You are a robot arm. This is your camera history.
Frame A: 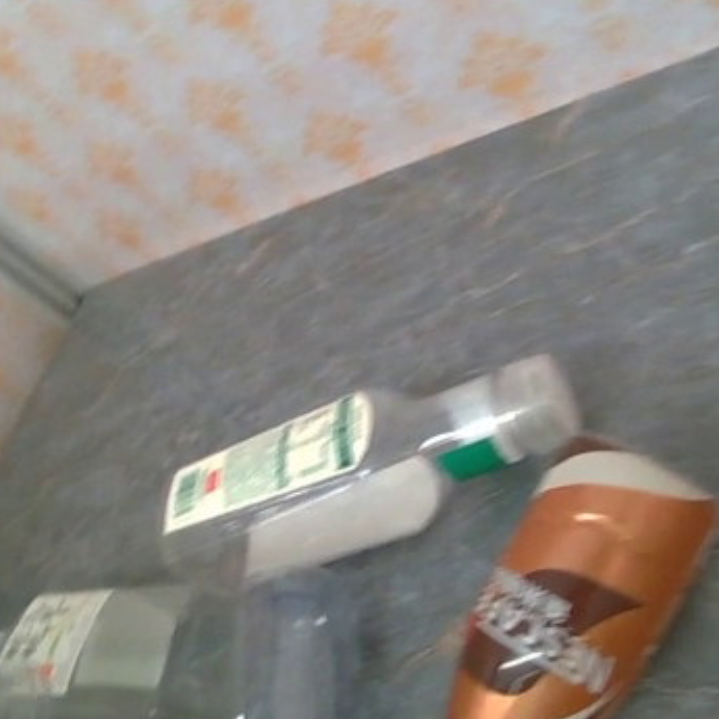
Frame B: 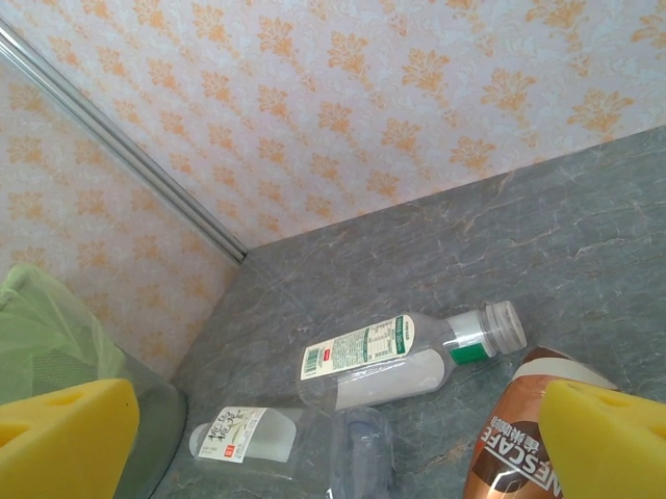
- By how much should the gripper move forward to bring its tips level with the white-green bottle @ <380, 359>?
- Still 197mm.
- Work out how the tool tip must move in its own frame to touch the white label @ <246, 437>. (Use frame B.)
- Should be 89mm to the left, 267mm down and 204mm forward.
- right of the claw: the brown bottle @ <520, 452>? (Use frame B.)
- yep
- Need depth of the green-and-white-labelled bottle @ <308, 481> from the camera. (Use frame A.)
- The depth is 354mm.
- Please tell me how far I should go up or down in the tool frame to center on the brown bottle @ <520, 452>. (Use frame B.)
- It's 137mm down.
